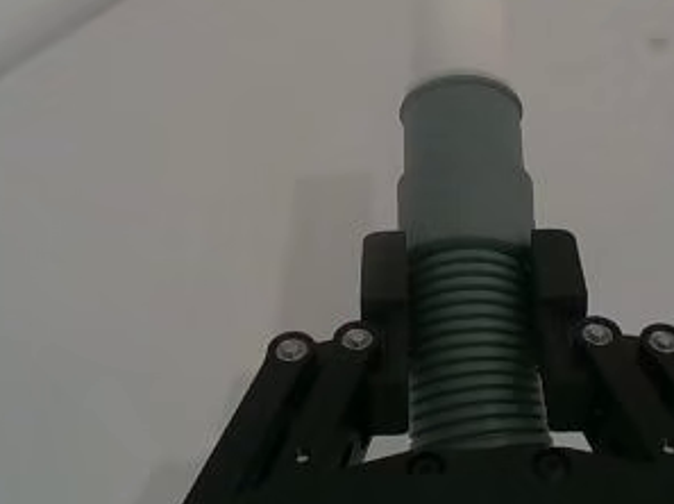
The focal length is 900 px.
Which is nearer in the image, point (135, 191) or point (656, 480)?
point (656, 480)

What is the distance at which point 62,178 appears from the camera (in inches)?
13.61

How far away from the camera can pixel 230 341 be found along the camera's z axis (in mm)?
289

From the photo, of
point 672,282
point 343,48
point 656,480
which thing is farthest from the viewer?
point 343,48

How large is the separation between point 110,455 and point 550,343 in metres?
0.175

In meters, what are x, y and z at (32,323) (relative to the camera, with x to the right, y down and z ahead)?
(-0.099, 0.022, 0.311)

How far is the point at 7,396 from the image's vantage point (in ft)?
0.978

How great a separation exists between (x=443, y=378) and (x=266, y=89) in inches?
8.60

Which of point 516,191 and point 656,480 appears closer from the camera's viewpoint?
point 656,480

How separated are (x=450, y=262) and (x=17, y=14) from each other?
1.002 feet

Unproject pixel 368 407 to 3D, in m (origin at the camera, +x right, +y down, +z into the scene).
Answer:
(0.005, 0.024, 0.143)

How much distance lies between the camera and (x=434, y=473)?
0.361 feet

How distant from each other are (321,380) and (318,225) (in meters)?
0.168

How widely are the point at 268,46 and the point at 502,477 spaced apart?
10.90 inches

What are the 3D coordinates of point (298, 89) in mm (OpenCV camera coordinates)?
(-14, -62, 340)

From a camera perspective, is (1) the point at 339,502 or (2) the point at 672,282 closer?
(1) the point at 339,502

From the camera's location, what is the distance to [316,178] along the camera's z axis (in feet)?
1.031

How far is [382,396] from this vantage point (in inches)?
5.61

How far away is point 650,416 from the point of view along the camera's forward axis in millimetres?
123

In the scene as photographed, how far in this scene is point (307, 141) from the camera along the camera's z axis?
1.062ft

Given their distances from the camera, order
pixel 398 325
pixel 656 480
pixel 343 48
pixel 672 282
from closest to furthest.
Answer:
pixel 656 480 < pixel 398 325 < pixel 672 282 < pixel 343 48

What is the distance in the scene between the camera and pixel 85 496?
0.906 ft

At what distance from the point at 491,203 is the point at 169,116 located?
217mm
